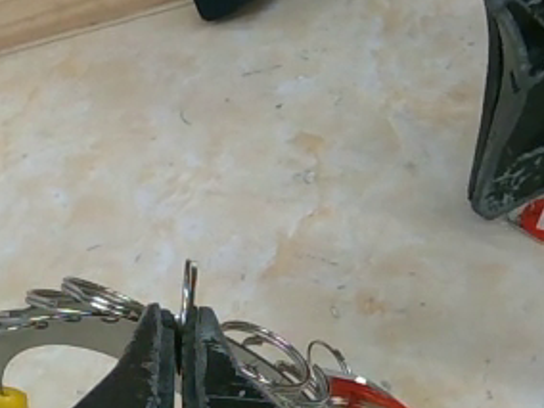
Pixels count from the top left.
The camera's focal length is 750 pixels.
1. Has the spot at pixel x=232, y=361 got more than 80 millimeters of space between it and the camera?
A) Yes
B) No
A
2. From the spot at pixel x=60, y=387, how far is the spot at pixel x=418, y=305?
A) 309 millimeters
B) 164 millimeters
B
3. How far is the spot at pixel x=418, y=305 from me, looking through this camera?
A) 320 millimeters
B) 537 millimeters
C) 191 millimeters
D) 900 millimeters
A
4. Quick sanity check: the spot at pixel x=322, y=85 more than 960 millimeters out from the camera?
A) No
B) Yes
A
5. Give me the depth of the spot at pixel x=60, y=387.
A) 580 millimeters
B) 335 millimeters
B
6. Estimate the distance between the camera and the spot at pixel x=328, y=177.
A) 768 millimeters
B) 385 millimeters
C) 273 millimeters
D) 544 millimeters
B
